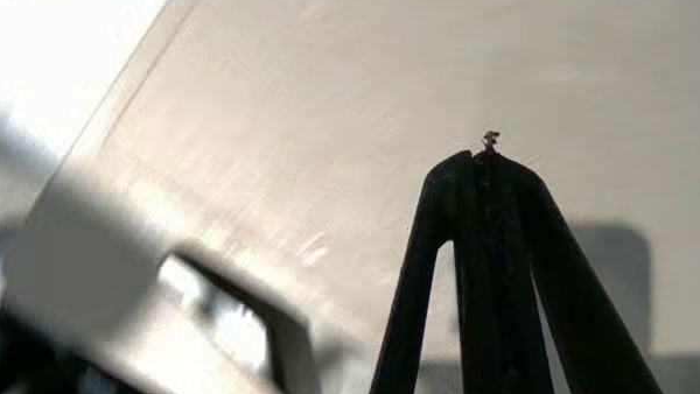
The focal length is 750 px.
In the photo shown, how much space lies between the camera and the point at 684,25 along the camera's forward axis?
0.280 metres

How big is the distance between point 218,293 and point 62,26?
11.6cm

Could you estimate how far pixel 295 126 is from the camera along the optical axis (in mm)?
279

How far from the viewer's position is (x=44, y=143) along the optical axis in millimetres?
283

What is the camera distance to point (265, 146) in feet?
0.912

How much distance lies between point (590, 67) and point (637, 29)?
0.94 inches

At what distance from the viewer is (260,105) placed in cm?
28.0

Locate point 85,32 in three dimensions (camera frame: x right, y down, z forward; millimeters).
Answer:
(-97, -61, 289)

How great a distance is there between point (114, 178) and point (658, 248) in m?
0.199

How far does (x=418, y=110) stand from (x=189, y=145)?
8.4cm

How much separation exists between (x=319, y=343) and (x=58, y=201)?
0.347ft

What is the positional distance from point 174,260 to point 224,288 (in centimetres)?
2.0

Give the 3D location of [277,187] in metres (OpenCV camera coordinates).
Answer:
(-0.026, -0.003, 0.276)

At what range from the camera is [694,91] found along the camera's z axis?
0.911 feet

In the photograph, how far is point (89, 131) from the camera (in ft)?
0.921

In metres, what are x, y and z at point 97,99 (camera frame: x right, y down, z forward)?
(-0.092, -0.035, 0.285)

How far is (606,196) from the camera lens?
27.3 centimetres

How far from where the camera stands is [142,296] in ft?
0.896
